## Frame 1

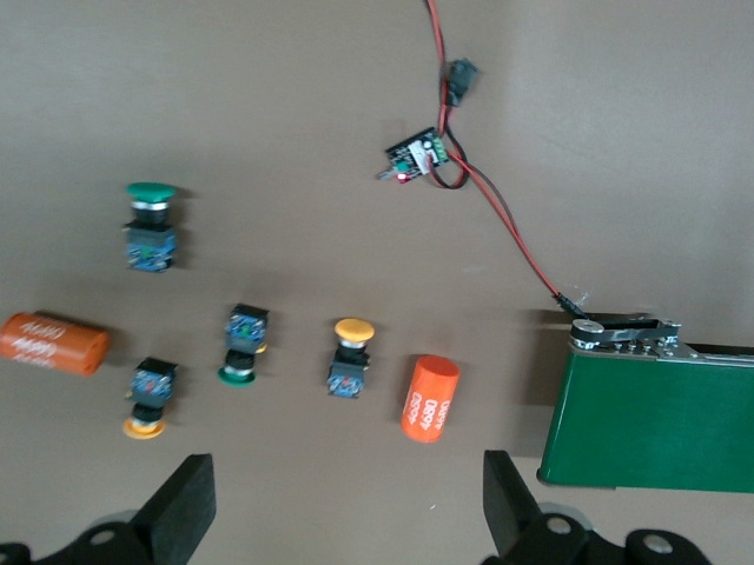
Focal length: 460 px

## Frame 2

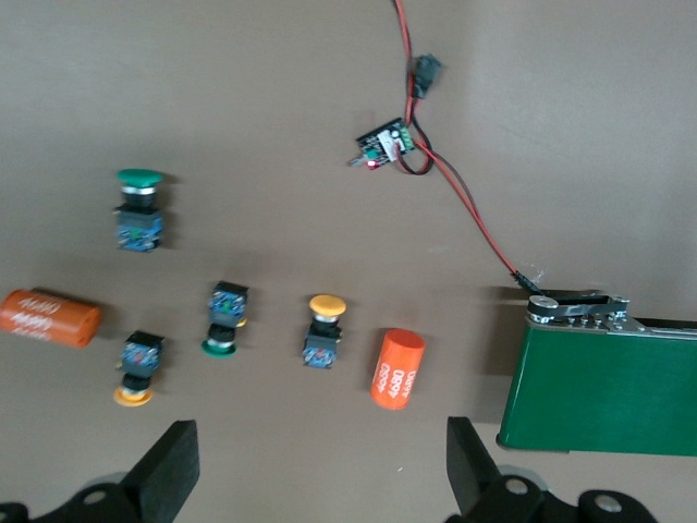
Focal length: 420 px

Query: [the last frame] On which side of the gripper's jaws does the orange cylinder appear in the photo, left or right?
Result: Left.
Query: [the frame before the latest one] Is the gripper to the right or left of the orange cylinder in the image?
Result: Right.
